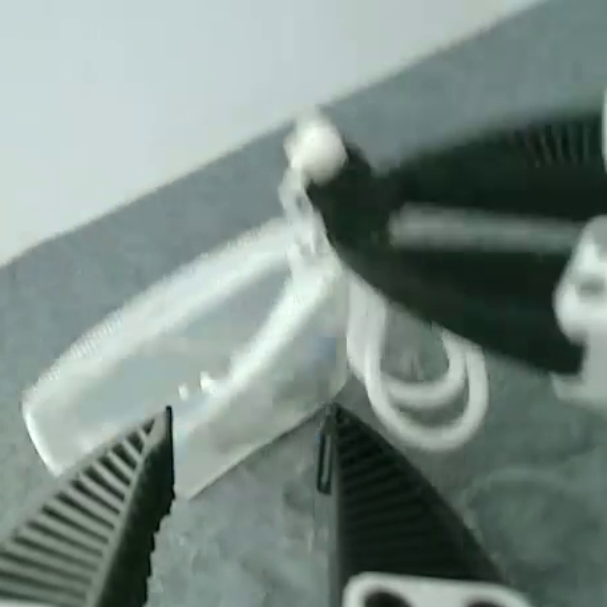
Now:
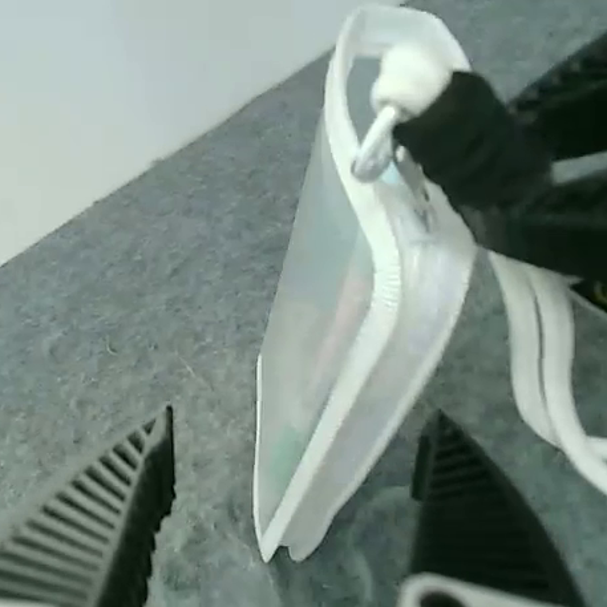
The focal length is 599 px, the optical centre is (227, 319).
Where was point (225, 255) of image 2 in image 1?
hidden
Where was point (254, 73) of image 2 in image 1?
[438, 15]
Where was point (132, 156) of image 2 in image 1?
[296, 84]
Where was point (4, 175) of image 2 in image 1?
[175, 87]
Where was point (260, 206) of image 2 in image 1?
hidden
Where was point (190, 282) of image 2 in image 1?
hidden
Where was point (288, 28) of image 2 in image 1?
out of view
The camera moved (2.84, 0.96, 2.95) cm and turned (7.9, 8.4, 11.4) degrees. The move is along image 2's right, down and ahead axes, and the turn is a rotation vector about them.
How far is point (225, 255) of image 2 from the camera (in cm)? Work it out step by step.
Match in image 1: hidden, so can't triangulate
Estimated depth ≈ 39.5 cm
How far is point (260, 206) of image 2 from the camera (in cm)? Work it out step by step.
Match in image 1: hidden, so can't triangulate
Estimated depth ≈ 41.2 cm
